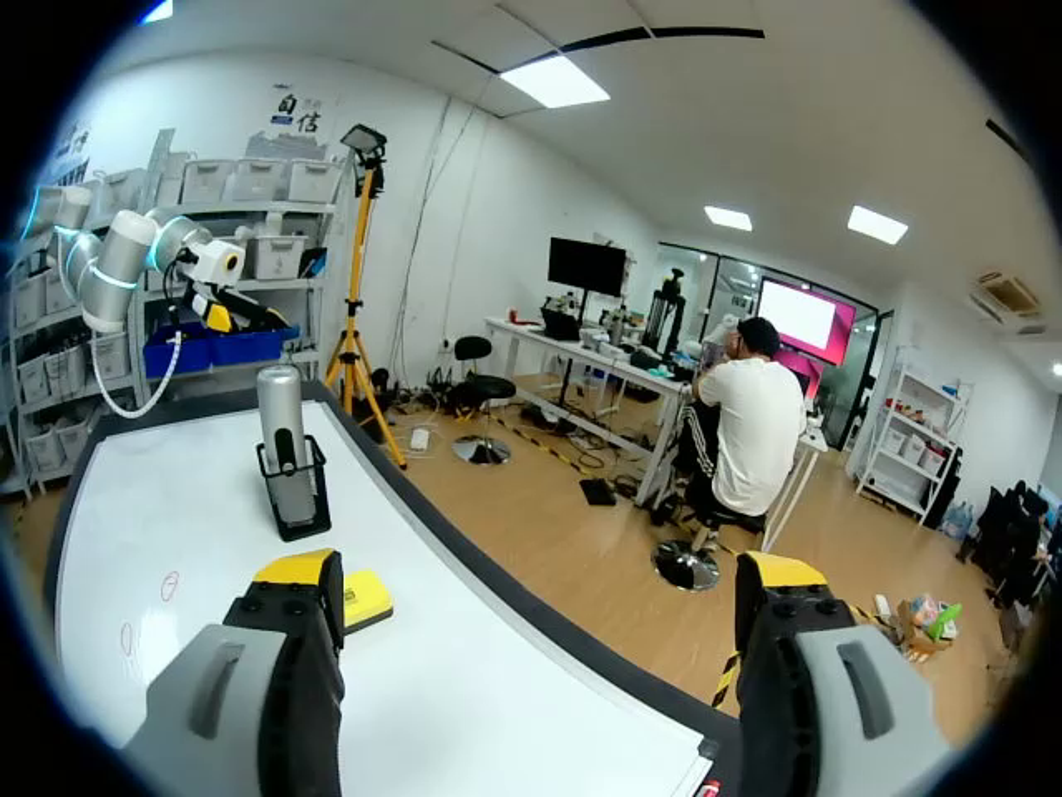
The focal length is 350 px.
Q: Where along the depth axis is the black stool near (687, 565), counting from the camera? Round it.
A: 1.42 metres.
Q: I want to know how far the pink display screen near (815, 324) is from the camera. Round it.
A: 1.45 metres.
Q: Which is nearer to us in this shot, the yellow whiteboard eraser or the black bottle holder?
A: The yellow whiteboard eraser.
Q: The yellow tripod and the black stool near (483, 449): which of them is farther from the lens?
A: The black stool.
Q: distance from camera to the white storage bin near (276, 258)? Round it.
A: 1.30 metres.
